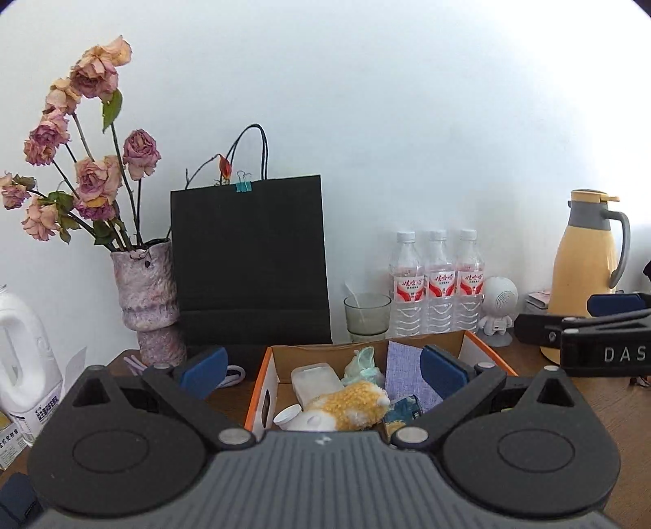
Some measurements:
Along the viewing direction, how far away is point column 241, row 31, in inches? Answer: 17.8 in
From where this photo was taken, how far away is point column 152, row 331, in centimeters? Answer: 48.4 cm
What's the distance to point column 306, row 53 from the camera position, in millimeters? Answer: 469 mm
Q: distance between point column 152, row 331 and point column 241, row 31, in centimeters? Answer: 60.8 cm
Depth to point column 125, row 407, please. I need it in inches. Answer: 2.4 in
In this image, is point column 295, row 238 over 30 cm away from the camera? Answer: Yes
